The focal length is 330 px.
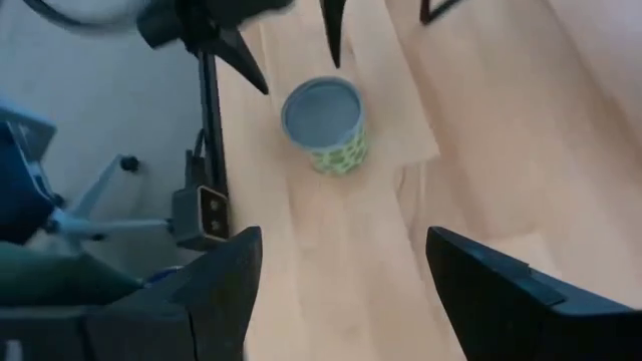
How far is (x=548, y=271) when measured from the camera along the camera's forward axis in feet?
0.773

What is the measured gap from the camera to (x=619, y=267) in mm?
228

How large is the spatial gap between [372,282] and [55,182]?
1741 mm

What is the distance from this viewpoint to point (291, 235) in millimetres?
284

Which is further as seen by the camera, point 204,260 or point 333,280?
point 333,280

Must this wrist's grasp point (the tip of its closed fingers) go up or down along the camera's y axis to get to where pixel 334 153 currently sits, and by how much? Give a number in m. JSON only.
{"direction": "up", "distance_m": 0.041}

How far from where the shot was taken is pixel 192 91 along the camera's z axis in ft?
4.827

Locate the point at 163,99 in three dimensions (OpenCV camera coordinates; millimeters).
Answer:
(-720, -383, 1491)

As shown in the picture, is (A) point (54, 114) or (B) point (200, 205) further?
(A) point (54, 114)

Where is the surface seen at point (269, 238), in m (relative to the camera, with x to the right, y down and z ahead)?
(-0.044, 0.049, 0.287)

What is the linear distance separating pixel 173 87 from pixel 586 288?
64.01 inches

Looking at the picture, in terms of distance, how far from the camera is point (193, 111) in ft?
4.700

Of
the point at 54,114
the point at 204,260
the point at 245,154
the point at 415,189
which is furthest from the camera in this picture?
the point at 54,114

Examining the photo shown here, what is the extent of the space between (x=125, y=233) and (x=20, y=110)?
572 millimetres

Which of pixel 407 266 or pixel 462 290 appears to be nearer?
pixel 462 290

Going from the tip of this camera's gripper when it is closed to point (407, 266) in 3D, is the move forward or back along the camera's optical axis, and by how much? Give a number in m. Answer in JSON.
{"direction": "forward", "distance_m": 0.147}

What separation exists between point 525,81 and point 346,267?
227 millimetres

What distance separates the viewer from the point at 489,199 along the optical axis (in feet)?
0.855

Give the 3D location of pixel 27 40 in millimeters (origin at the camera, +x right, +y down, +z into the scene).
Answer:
(-1680, -820, 1858)

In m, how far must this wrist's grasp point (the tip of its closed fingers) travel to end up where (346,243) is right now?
0.166

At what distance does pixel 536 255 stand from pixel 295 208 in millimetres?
193

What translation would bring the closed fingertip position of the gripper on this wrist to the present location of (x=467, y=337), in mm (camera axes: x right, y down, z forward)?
(28, 22, -25)

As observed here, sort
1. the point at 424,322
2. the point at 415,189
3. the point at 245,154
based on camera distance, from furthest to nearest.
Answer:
the point at 245,154 → the point at 415,189 → the point at 424,322

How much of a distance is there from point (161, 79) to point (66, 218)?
0.727 meters

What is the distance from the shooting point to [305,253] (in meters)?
0.276

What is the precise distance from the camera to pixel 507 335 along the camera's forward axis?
0.069 m

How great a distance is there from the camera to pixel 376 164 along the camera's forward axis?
0.289m
